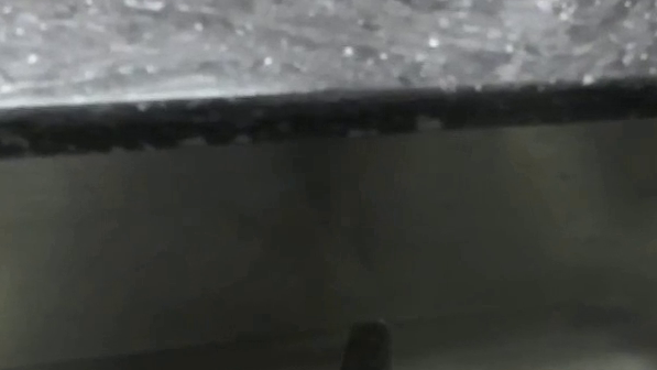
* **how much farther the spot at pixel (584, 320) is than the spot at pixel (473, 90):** 7.9 centimeters.
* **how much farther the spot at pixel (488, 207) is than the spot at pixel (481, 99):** 2.8 centimeters.
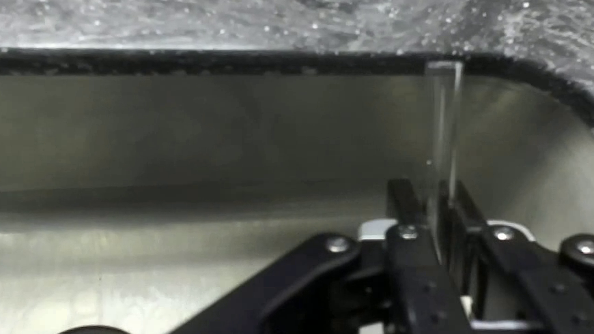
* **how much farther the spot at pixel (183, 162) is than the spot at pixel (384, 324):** 9.4 centimeters.
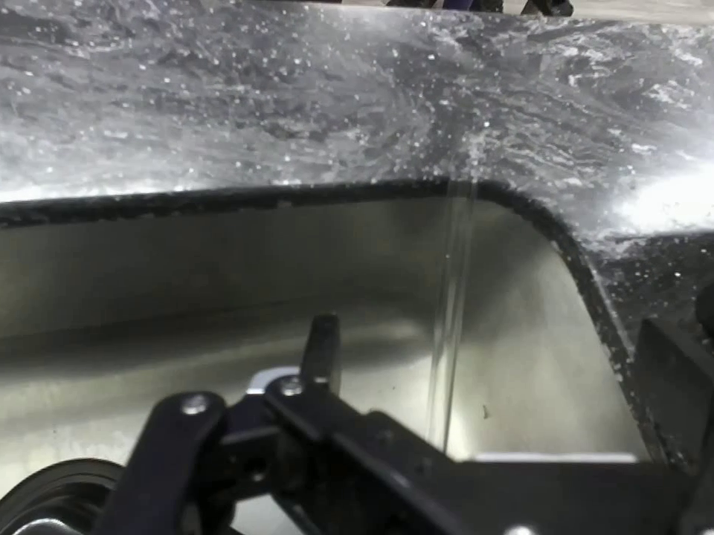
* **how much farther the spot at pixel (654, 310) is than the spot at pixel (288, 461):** 6.4 centimeters.
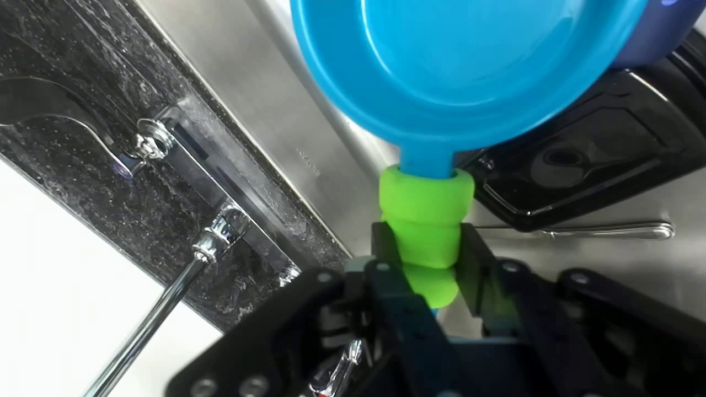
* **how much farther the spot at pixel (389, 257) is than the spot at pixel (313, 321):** 2.7 centimeters.
